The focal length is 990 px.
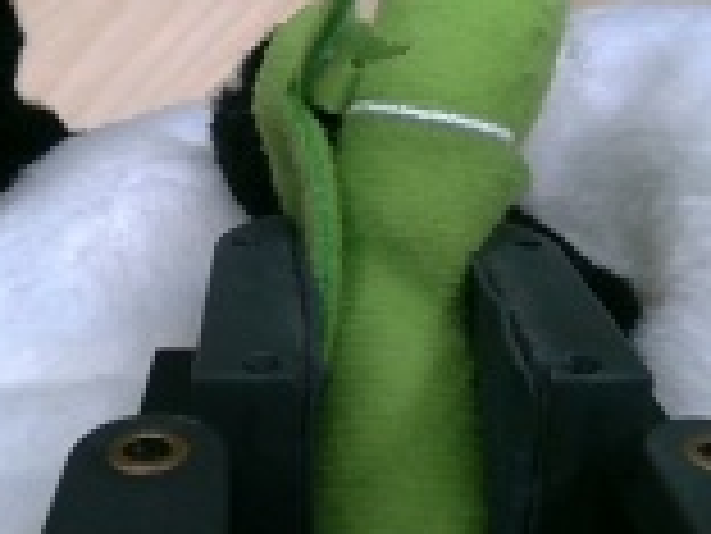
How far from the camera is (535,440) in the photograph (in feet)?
0.258

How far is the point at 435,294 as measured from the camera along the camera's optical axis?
0.323ft

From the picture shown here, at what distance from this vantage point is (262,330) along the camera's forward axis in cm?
8.2

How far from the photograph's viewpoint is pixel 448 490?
93 mm

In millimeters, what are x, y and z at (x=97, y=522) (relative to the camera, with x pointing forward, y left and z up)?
(63, 17, -16)

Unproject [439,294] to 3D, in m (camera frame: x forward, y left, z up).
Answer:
(0.099, -0.008, -0.003)

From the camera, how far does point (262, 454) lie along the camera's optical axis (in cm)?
7.7

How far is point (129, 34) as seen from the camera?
11.41 inches

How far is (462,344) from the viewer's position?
0.098 metres

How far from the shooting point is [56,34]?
0.288m

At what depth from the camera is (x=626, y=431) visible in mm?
78
